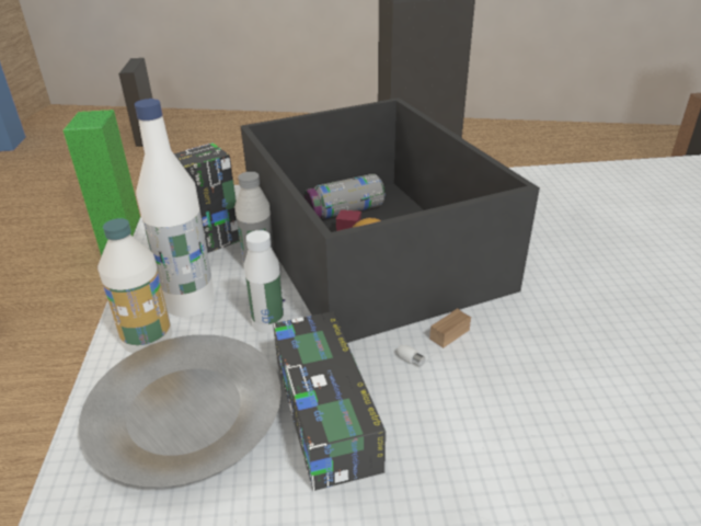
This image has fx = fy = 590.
distance from camera to the bottle at (172, 219)? Reply in plain English.
Answer:
It's about 29.4 inches away.
Estimate the camera's range to pixel (372, 208). Reply in plain English.
Answer:
It's about 42.6 inches away.
How far is it from the jar at (346, 195) over to the bottle at (172, 219)? Reply in plain English.
Answer:
My estimate is 14.3 inches.
Is the gap between the camera and the jar at (346, 195) smaller than 20 inches? Return a boolean.
Answer:
False
Of the two, pixel (135, 426) and pixel (242, 282), which is closest to the camera? Reply in plain English.
Answer:
It's pixel (135, 426).
Is pixel (589, 305) more remote from the camera than pixel (388, 187)? Return a boolean.
Answer:
False
